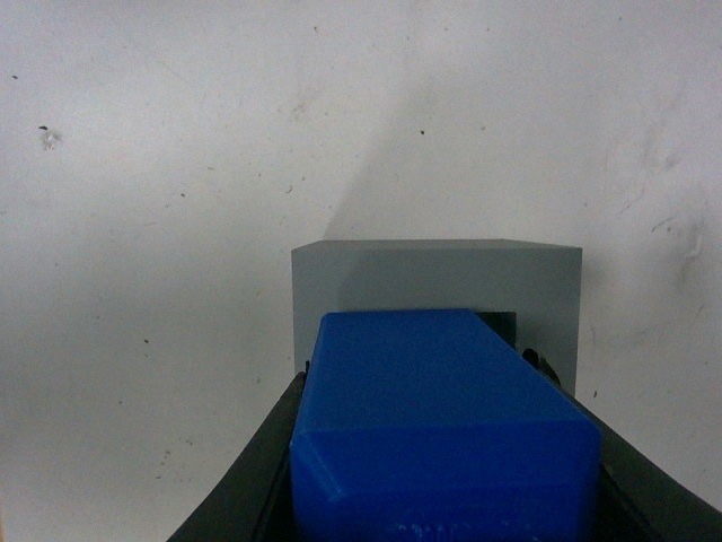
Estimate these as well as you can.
Q1. How far from the camera would you say pixel 254,133 is in centimeters? Roughly is fine. Number only.
A1. 21

Q2. Depth reading at pixel 367,286 in centimeters? Roughly is fine. Number only.
A2. 14

Q3. Please verify whether the lens is less than 20 cm from pixel 485,309.
A3. Yep.

Q4. What is the depth value of pixel 77,24 in centimeters? Roughly is fine. Number only.
A4. 20

